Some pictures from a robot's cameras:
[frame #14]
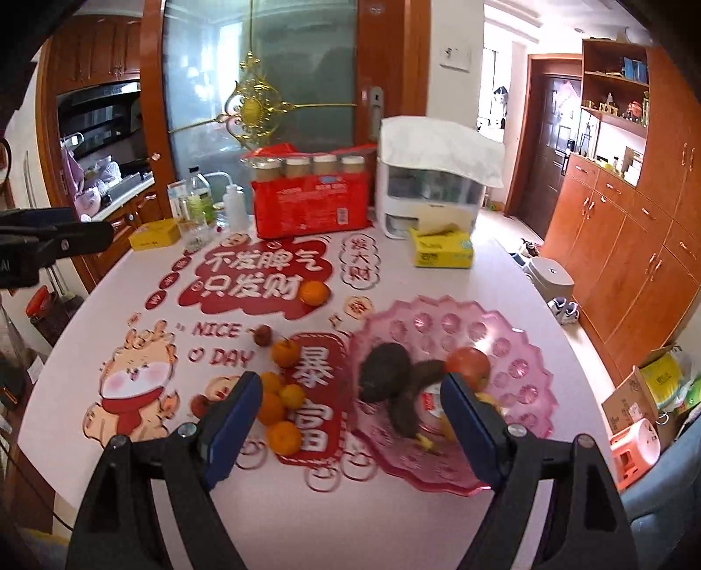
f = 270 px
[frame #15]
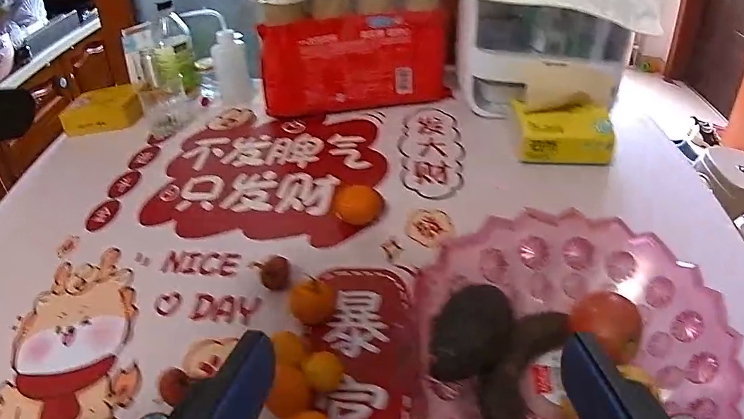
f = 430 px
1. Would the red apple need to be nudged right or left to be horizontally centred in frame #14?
left
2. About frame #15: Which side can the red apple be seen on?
right
